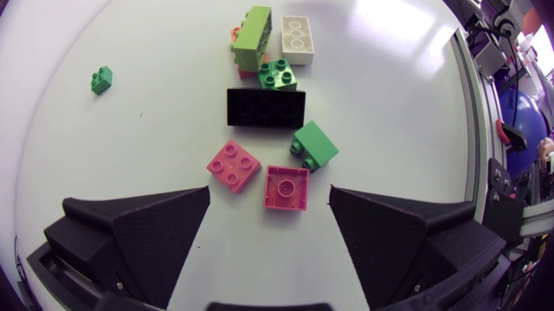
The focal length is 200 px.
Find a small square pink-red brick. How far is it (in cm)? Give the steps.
Position in the image: (233, 166)
Edges: (217, 152), (249, 180)
Apparent span = sqrt((249 - 217)^2 + (180 - 152)^2) = 43 px
Physical span: about 3.4 cm
Distance from the camera = focal length * physical span / apparent span = 200 * 3.4 / 43 = 15.8 cm
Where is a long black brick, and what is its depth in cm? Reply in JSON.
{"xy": [265, 109], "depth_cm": 15.9}
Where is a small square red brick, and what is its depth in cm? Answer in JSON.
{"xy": [286, 187], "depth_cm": 14.4}
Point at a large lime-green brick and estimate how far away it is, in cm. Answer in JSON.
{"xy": [251, 34], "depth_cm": 14.6}
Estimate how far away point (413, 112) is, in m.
0.177
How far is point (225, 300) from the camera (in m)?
0.130
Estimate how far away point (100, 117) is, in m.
0.195
